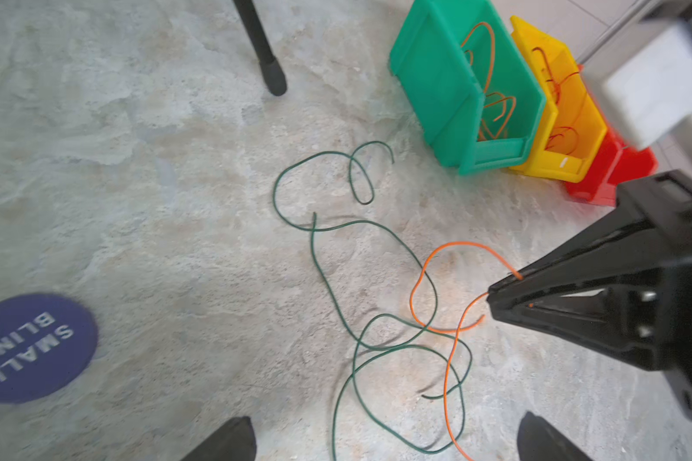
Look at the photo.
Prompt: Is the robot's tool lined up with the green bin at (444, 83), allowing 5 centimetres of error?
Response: No.

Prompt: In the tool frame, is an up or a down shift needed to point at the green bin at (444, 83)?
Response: up

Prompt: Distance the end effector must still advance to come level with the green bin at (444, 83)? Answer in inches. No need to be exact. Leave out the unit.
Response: 10

